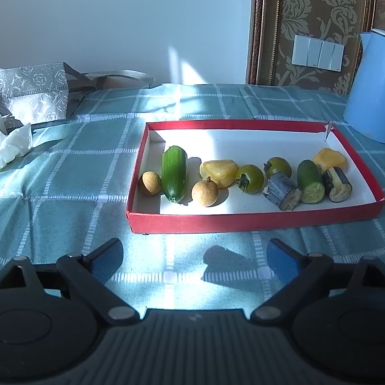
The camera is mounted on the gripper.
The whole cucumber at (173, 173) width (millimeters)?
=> 31 mm
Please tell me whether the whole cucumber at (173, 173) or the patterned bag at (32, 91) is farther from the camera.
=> The patterned bag
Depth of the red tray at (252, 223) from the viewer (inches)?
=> 9.8 in
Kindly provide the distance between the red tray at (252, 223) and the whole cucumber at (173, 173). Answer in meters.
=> 0.105 m
